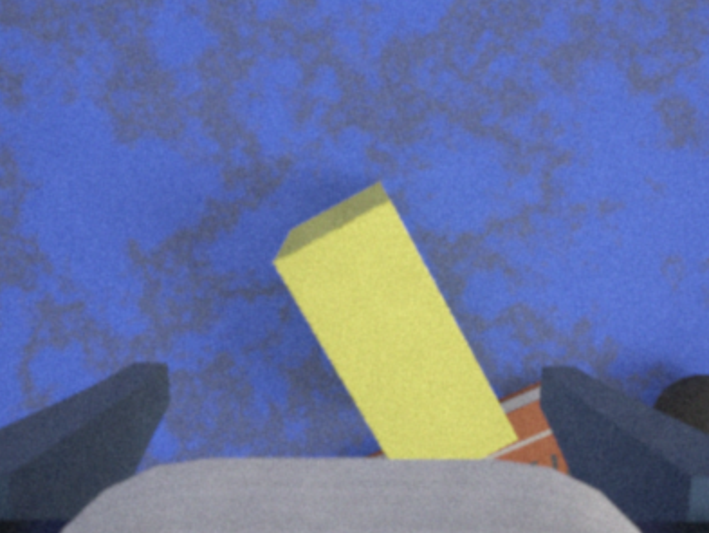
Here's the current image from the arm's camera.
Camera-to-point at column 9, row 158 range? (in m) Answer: 0.264
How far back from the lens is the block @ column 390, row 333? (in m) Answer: 0.213
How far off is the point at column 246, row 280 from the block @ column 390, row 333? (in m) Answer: 0.086
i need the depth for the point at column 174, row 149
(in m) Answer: 0.264
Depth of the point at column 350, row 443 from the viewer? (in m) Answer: 0.292
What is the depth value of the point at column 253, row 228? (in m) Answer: 0.271
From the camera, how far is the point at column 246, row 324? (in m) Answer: 0.280
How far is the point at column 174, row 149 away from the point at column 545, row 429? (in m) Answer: 0.189
